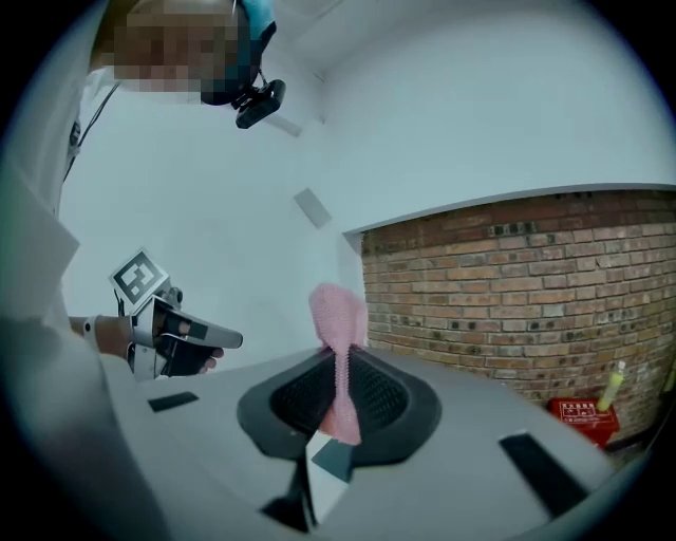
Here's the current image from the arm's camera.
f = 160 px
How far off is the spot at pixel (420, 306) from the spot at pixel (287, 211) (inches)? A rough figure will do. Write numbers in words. thirty-three inches
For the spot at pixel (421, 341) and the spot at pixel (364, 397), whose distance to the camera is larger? the spot at pixel (421, 341)
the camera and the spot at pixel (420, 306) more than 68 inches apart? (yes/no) no
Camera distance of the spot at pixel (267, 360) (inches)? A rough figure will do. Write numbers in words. twenty-five inches
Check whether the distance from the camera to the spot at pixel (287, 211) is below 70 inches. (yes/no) yes
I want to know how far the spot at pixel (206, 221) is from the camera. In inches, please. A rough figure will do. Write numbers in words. twenty inches
